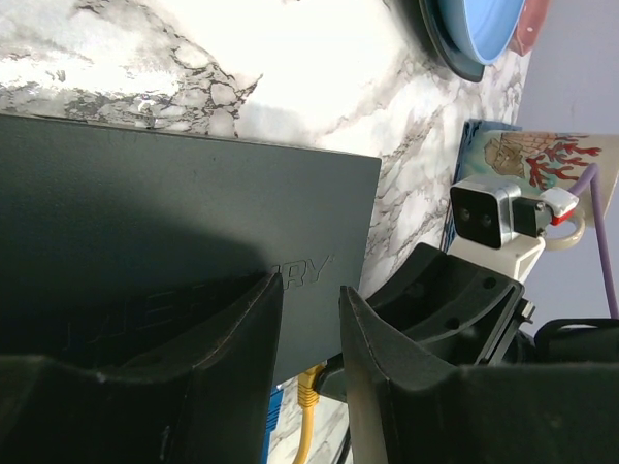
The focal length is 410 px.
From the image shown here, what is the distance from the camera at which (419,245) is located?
0.281 metres

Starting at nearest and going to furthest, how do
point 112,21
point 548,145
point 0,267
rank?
point 0,267 → point 112,21 → point 548,145

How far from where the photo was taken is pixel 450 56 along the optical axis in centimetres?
28.0

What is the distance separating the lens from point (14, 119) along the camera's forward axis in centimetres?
8.1

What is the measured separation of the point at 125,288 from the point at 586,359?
0.889 feet

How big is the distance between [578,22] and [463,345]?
0.616 metres

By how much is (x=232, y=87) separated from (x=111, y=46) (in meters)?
0.048

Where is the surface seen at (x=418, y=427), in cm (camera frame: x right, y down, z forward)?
(1.3, 2.3, 4.6)

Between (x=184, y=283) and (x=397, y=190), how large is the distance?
22.2 centimetres

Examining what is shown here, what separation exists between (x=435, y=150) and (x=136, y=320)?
31.4cm

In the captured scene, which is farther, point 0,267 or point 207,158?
point 207,158

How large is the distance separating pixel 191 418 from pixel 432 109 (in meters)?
0.321

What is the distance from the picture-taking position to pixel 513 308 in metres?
0.224

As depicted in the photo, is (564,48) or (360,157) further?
(564,48)

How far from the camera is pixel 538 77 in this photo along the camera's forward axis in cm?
63.9

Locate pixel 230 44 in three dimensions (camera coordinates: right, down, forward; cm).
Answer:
(-2.9, -7.0, 15.2)

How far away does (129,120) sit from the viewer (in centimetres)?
12.8

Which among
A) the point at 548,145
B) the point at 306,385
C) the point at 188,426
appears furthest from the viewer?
the point at 548,145

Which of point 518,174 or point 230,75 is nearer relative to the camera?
point 230,75

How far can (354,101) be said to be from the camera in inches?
9.12

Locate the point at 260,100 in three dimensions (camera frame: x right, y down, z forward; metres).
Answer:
(-0.021, -0.055, 0.171)

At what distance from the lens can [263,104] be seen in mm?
174

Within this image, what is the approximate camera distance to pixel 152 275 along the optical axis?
4.47 inches
